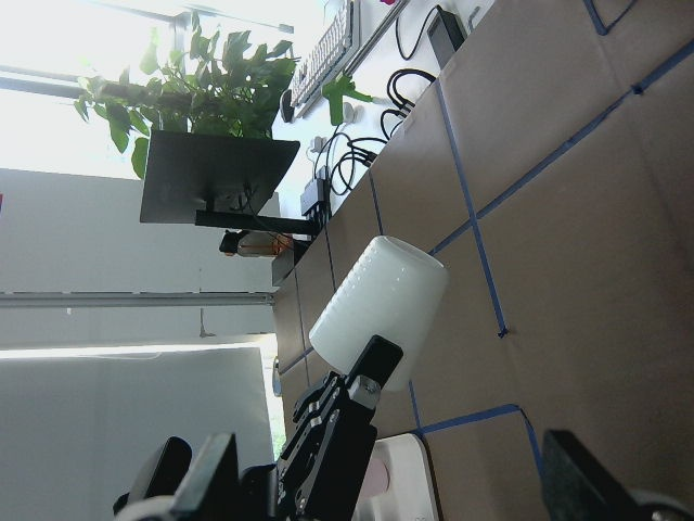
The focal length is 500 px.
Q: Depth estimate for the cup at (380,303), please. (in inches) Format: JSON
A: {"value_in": 12.4}
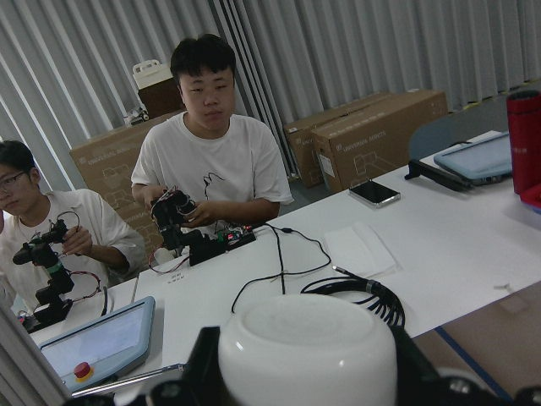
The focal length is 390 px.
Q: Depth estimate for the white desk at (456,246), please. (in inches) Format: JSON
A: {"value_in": 31.8}
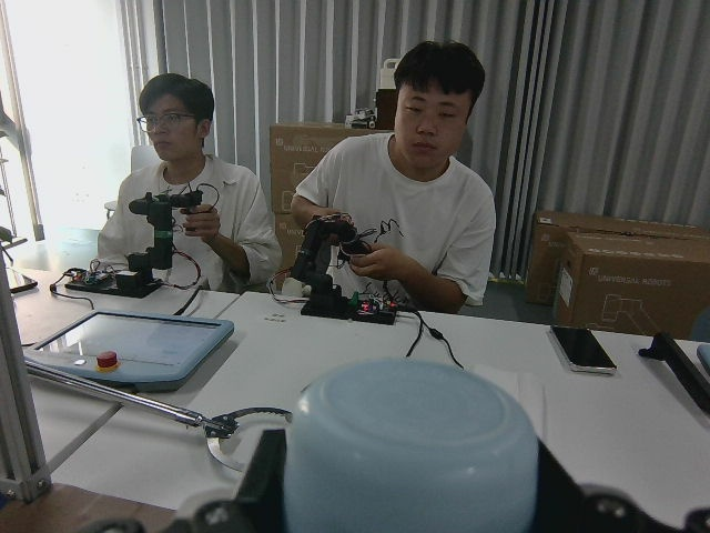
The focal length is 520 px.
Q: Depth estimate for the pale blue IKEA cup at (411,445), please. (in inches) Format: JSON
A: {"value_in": 4.3}
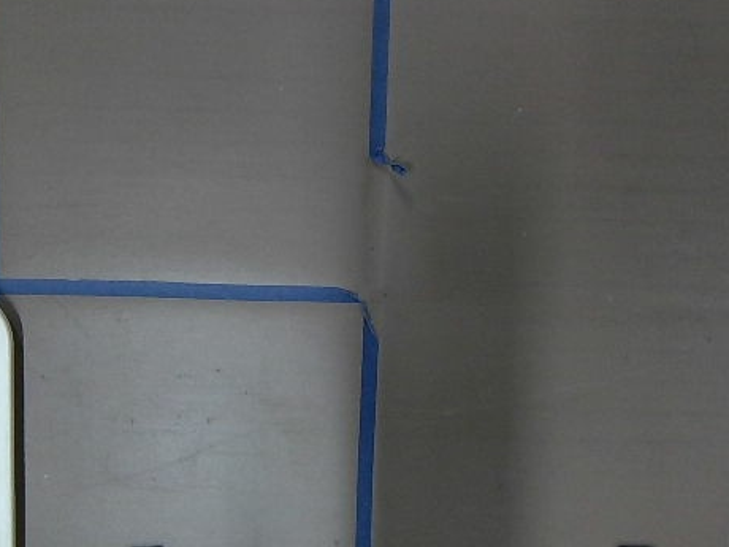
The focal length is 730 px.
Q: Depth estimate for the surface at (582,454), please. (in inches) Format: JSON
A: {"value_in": 18.7}
